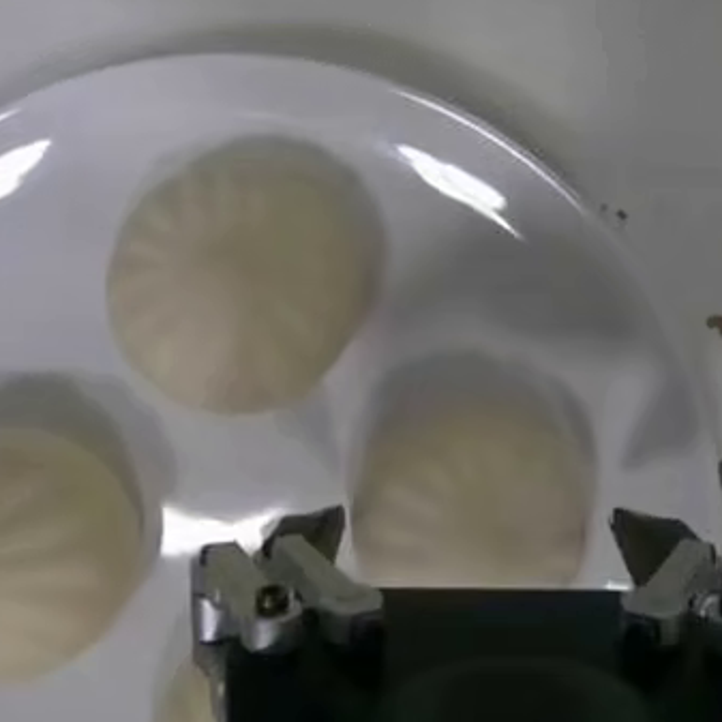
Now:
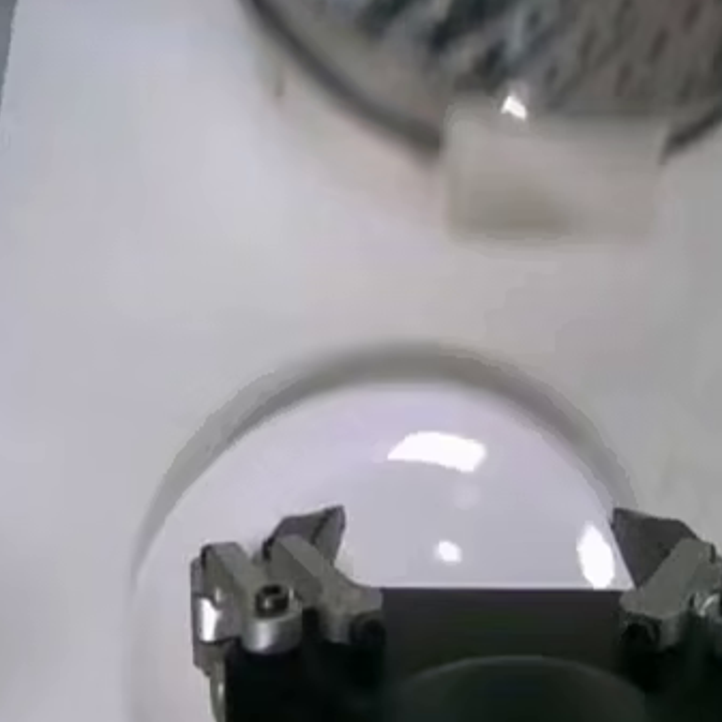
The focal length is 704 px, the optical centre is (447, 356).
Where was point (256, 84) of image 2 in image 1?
out of view
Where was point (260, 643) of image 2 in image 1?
on the gripper
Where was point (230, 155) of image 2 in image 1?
out of view
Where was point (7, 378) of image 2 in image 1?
out of view
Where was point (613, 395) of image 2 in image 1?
[615, 86]
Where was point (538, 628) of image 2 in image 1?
on the gripper
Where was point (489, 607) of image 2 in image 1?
on the gripper
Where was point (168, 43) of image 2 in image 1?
out of view
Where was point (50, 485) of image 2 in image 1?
out of view
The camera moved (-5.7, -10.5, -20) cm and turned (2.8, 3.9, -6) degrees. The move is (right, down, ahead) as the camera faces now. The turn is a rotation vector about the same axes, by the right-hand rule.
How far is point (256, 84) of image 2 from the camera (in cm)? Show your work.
Match in image 1: out of view, so can't triangulate
Depth by eye ≈ 43.3 cm
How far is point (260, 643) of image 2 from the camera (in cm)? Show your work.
Match in image 1: it moves with the camera, so can't triangulate
Depth by eye ≈ 13.9 cm
